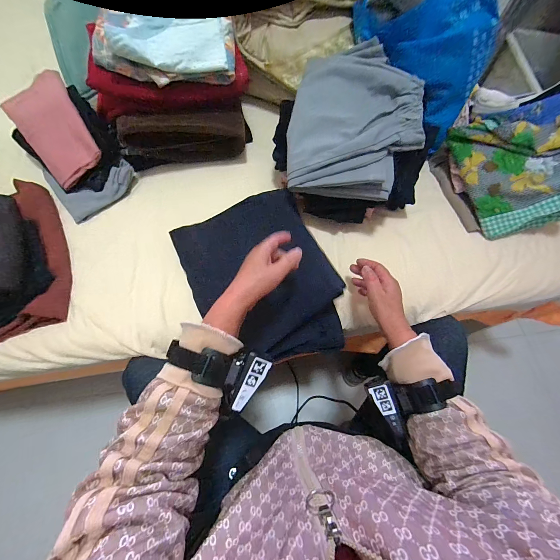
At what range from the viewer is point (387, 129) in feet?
1.445

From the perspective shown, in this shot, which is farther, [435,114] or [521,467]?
[435,114]

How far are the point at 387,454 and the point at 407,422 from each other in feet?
0.155

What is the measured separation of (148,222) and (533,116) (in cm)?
77.5

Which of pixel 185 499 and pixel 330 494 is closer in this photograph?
pixel 330 494

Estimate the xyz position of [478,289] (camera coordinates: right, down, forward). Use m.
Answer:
(0.380, 0.018, 0.521)

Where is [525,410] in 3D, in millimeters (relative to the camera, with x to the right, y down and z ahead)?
(906, 482, 1006)

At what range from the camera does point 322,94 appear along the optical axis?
0.487 meters

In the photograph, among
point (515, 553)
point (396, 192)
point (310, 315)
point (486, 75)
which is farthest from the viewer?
point (486, 75)

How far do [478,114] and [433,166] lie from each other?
0.360 feet

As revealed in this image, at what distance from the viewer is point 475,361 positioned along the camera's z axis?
1034mm

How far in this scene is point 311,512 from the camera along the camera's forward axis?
0.202 metres

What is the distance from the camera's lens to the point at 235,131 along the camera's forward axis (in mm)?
551

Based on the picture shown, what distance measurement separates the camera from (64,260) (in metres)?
0.510

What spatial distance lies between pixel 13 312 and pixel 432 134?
2.676 feet

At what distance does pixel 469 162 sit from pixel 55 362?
0.837 m

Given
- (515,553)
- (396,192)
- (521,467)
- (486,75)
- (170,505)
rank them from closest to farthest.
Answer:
1. (515,553)
2. (170,505)
3. (521,467)
4. (396,192)
5. (486,75)

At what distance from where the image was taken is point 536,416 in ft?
3.259

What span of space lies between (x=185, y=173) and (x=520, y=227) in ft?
2.232

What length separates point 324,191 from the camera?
464 millimetres

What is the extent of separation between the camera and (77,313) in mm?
474

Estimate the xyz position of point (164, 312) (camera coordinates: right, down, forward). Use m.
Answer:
(-0.203, 0.058, 0.479)

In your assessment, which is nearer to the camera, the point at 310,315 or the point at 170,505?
the point at 170,505
